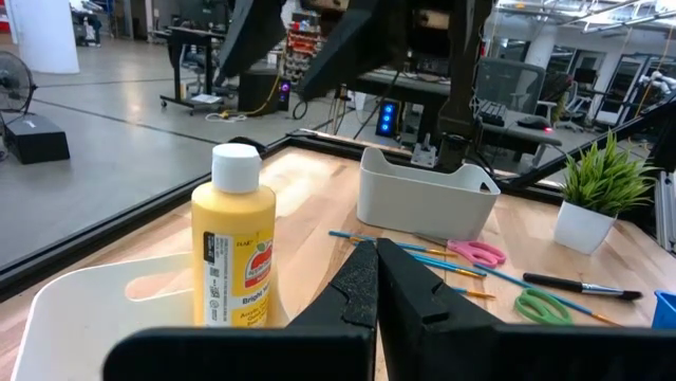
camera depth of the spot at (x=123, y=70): 526.2 centimetres
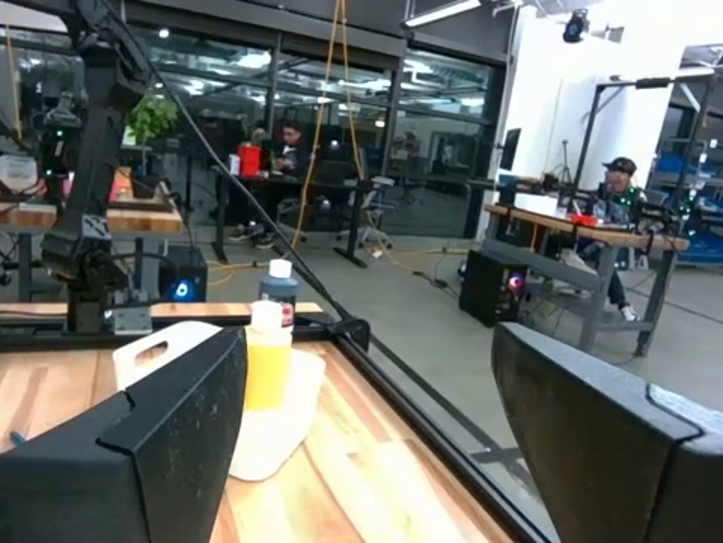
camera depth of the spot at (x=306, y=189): 471.7 centimetres
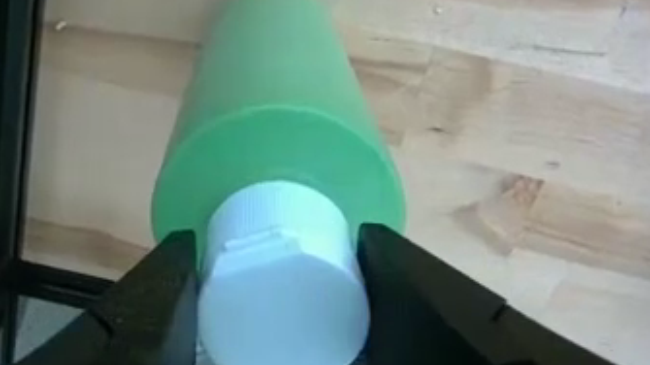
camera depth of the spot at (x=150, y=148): 26.9 centimetres
